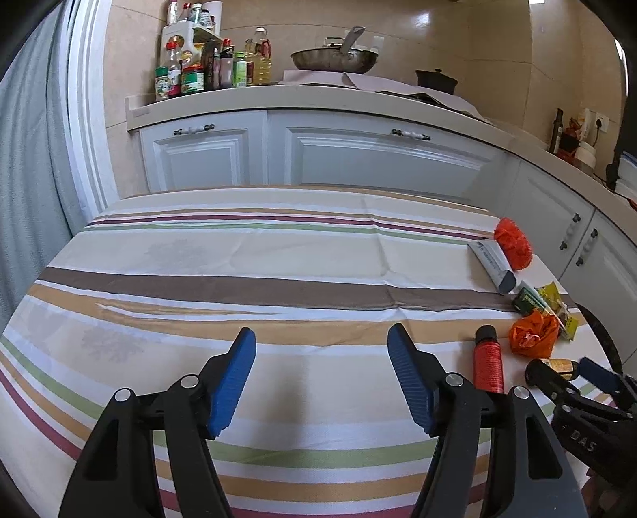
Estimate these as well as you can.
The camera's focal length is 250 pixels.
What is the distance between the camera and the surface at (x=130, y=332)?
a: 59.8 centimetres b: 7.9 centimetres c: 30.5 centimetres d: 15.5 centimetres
d

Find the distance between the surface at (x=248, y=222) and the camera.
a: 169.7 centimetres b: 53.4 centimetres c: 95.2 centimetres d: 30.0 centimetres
d

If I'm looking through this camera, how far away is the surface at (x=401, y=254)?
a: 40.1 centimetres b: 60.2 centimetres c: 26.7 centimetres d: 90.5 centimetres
c

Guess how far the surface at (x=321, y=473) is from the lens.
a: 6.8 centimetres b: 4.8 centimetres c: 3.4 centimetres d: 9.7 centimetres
d

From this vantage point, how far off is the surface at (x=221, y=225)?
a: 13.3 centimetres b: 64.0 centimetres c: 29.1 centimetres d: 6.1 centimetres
c

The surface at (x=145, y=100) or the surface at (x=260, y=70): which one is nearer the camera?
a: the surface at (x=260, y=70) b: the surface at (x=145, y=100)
b

